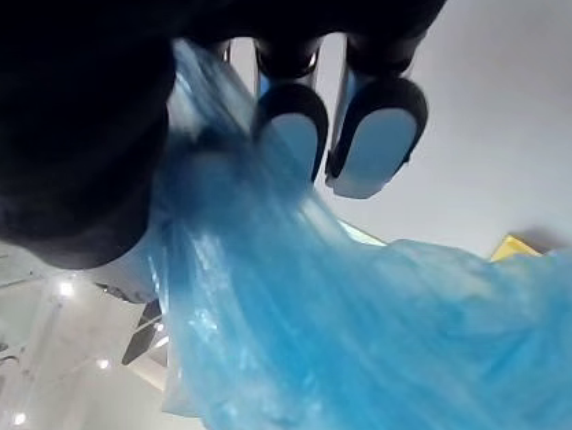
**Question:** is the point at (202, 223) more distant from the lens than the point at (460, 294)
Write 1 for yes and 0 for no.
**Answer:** 0

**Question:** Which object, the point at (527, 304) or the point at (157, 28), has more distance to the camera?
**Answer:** The point at (527, 304).

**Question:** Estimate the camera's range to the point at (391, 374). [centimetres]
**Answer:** 13.8 centimetres.

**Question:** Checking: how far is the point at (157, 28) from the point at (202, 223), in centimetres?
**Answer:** 6.6 centimetres.

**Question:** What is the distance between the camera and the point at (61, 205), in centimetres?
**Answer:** 7.8 centimetres.

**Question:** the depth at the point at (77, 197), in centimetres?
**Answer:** 7.8 centimetres.

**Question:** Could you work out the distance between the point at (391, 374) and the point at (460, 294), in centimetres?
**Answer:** 3.8 centimetres.

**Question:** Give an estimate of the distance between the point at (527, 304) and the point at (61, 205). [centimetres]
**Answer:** 14.7 centimetres.

